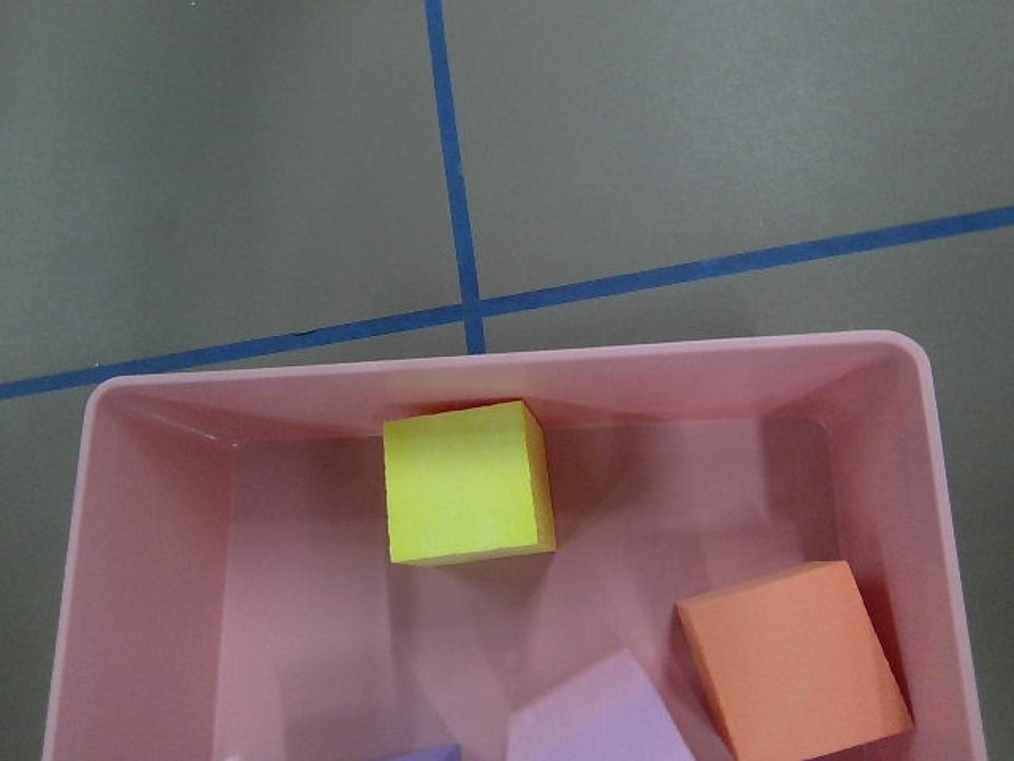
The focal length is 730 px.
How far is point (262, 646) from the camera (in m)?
0.367
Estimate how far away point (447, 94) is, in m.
0.428
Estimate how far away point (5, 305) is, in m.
0.449
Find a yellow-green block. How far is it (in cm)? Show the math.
Position in the image: (466, 468)
Edge pixels: (456, 410), (474, 558)
Size in the image = sqrt((474 - 456)**2 + (558 - 410)**2) = 149 px
Real size ~ 6.3 cm
Distance = focal length * real size / size in the image = 730 * 6.3 / 149 = 30.9 cm
